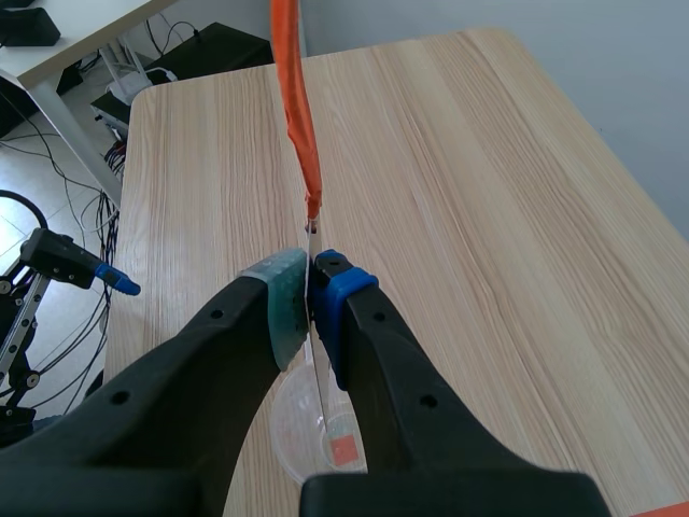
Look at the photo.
Is point [537, 67] less than 1000 millimeters from the camera?
yes
What's the distance from my viewpoint to point [594, 101]?
721 millimeters
What is the direct line distance between point [437, 42] and point [197, 85]?
382 millimeters
Estimate how far point [537, 67] lies from point [498, 405] in the physical scene.
514 millimeters
How much farther from the camera is point [276, 78] than point [498, 405]?
266 millimeters
From where this photo was taken, how far away is point [197, 85]?
630 millimeters
distance camera point [437, 42]
671 millimeters
